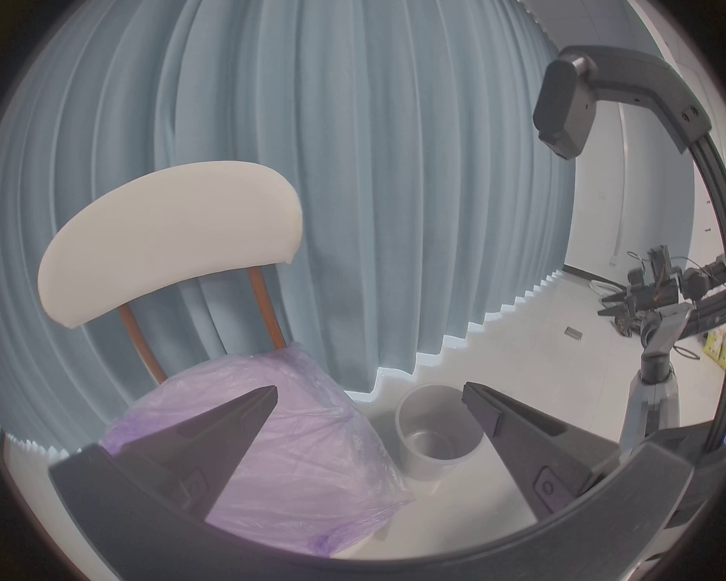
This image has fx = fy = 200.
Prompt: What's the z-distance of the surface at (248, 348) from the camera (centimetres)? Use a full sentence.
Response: The camera is separated from the surface at (248, 348) by 43.7 cm.

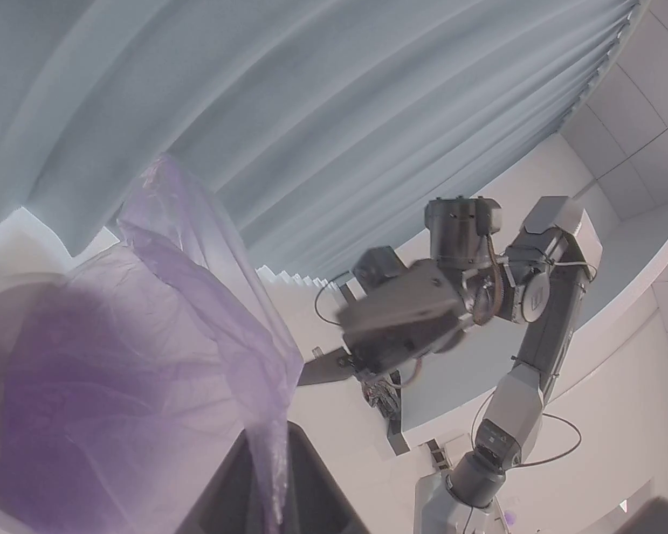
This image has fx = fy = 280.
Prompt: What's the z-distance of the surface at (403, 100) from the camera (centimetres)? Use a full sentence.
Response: The camera is separated from the surface at (403, 100) by 64.7 cm.

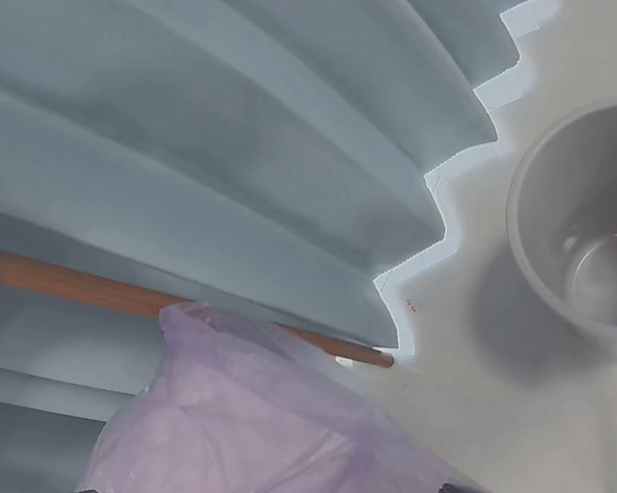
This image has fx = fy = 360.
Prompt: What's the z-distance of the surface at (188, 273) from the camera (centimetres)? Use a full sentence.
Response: The camera is separated from the surface at (188, 273) by 34.8 cm.

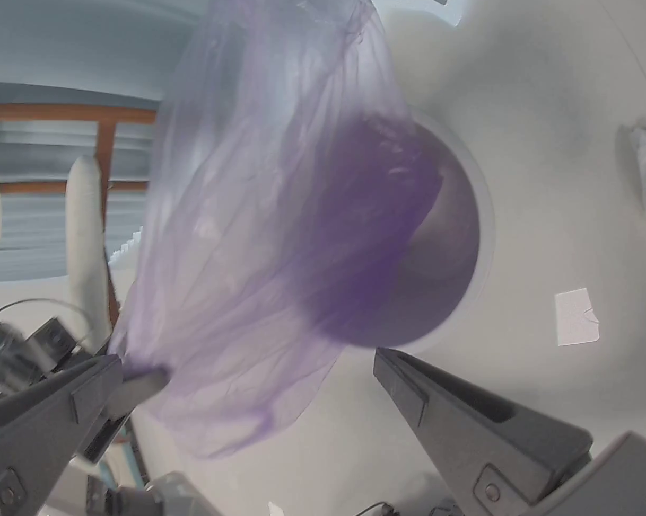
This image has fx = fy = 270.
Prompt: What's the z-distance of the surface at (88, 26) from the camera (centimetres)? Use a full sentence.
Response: The camera is separated from the surface at (88, 26) by 19.9 cm.

